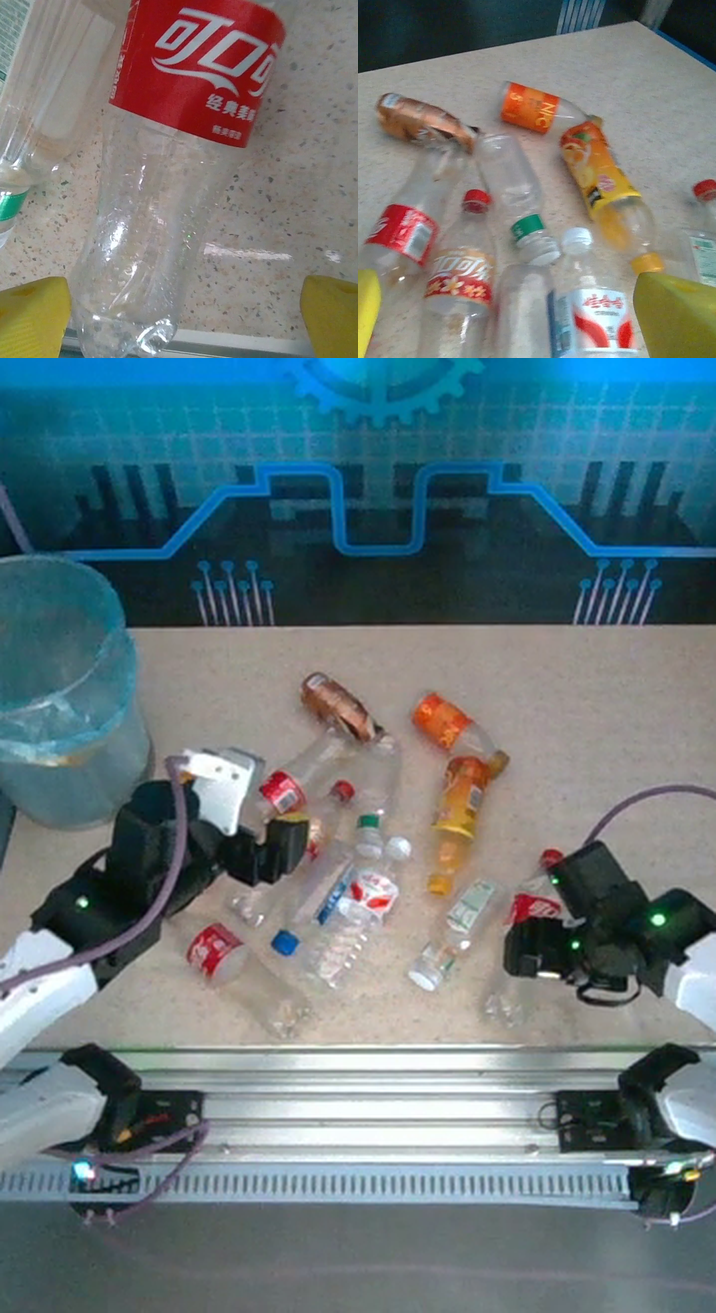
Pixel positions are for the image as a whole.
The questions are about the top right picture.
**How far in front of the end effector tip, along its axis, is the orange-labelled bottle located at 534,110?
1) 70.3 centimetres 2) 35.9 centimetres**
2

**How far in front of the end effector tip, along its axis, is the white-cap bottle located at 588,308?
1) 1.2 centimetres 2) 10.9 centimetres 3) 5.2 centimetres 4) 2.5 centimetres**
2

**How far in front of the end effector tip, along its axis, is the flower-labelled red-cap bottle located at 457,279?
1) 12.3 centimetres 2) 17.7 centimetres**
1

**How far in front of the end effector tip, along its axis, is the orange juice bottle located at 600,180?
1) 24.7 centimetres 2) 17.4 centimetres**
1

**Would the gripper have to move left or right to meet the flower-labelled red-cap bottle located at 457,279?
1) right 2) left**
2

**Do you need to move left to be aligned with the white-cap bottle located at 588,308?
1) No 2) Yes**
1

